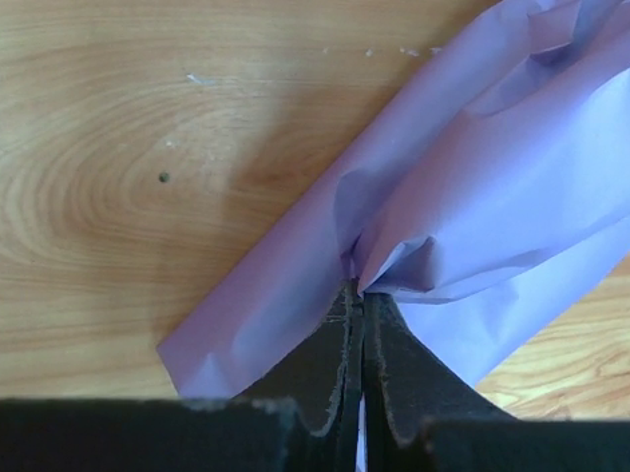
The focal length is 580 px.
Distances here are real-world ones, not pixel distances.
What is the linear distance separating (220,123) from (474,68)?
7.2cm

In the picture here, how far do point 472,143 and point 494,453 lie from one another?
104 millimetres

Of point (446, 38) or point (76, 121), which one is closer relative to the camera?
point (76, 121)

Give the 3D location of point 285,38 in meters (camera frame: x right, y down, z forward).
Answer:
(-0.008, -0.056, 0.164)

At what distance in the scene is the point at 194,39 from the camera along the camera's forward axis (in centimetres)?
15.5

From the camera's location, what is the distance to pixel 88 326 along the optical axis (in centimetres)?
16.3

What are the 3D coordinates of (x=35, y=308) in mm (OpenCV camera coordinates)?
(-72, 19, 156)

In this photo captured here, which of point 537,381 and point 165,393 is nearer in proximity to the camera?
point 165,393

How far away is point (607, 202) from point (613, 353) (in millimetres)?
167

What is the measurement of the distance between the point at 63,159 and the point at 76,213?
0.014m

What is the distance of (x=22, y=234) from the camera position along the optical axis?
0.494 feet

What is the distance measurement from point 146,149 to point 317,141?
4.9cm

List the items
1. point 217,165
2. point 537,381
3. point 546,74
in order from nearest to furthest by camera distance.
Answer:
point 546,74 → point 217,165 → point 537,381

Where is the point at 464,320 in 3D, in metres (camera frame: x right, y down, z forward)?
(0.040, 0.023, 0.153)

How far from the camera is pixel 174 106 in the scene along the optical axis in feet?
0.515

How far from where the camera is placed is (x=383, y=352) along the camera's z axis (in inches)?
3.76

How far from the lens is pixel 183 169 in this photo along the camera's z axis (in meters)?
0.162

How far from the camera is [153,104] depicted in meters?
0.155

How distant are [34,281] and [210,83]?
0.225 ft

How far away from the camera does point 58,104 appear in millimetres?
146

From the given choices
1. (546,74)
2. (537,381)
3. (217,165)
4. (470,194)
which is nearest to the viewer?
(470,194)

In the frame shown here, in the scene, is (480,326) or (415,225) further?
(480,326)

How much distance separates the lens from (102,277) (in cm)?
16.1
